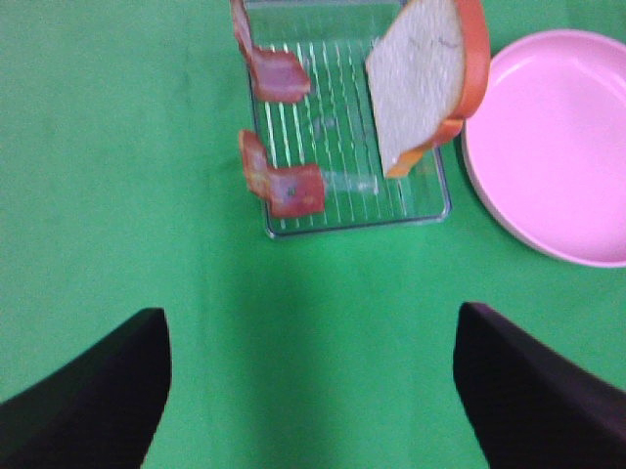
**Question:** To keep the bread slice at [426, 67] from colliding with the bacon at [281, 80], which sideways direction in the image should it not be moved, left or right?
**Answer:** Left

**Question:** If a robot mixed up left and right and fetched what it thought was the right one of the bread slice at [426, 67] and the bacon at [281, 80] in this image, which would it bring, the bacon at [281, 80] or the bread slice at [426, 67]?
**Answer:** The bacon

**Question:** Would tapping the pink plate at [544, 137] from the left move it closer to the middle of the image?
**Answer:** No

